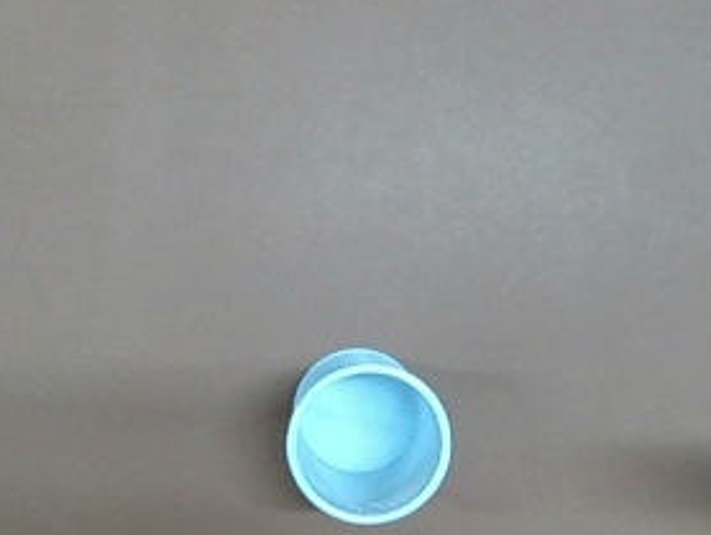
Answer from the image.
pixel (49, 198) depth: 24.4 inches.
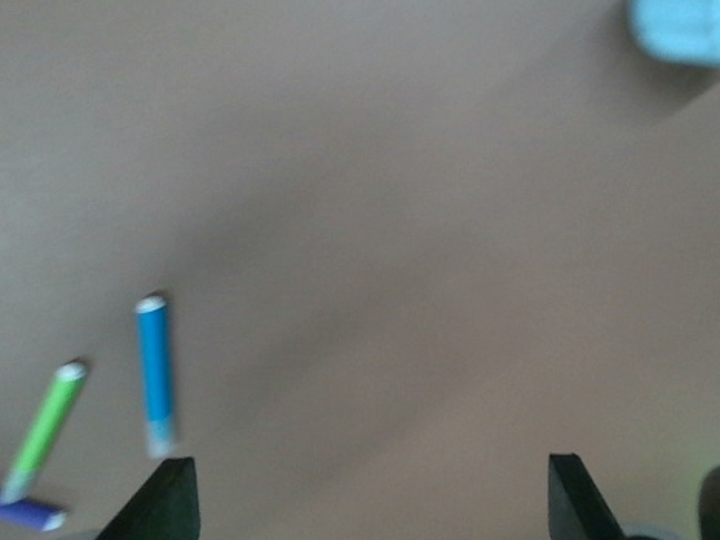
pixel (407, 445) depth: 19.9 inches.
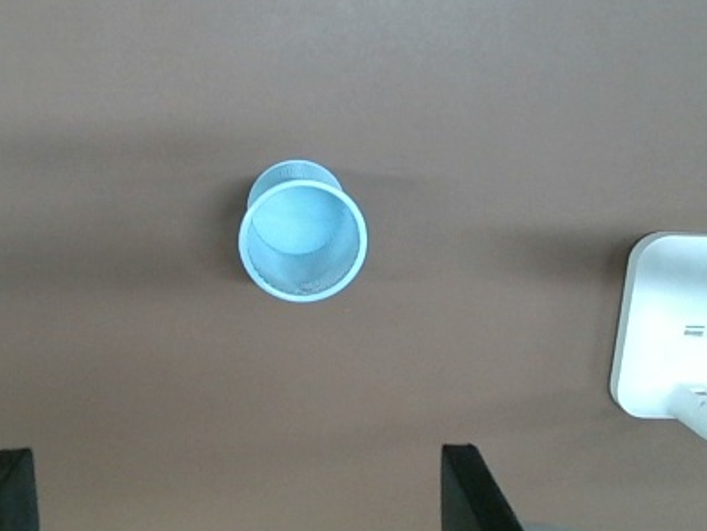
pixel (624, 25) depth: 22.1 inches.
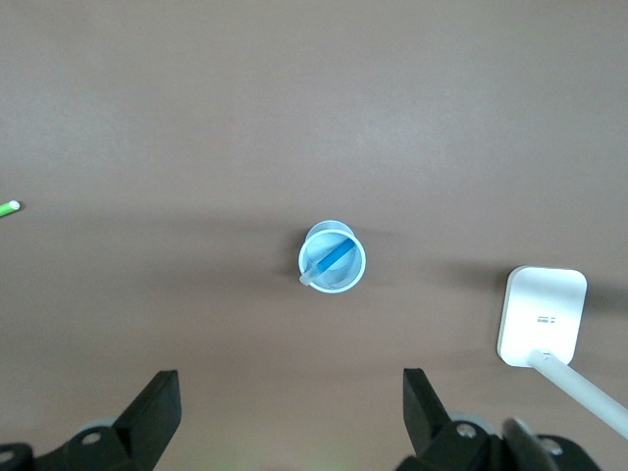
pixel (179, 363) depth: 25.6 inches.
